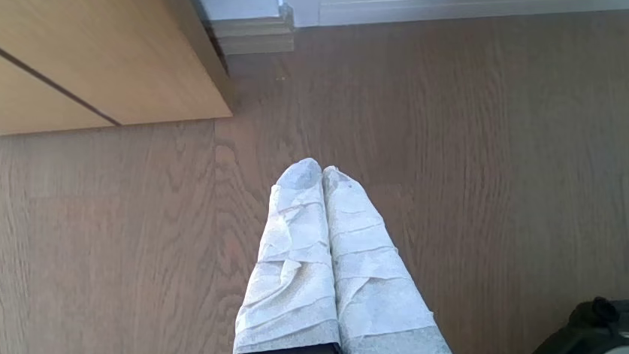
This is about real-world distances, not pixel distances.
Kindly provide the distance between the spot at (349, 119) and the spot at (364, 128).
approximately 2.3 centimeters

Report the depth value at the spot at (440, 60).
approximately 68.8 centimeters

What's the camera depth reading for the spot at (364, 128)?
approximately 67.2 centimeters

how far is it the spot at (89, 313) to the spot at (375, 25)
approximately 54.9 centimeters

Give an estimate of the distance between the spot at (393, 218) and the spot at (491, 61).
approximately 25.2 centimeters

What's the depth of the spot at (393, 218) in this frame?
approximately 65.6 centimeters

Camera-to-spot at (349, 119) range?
approximately 67.4 centimeters

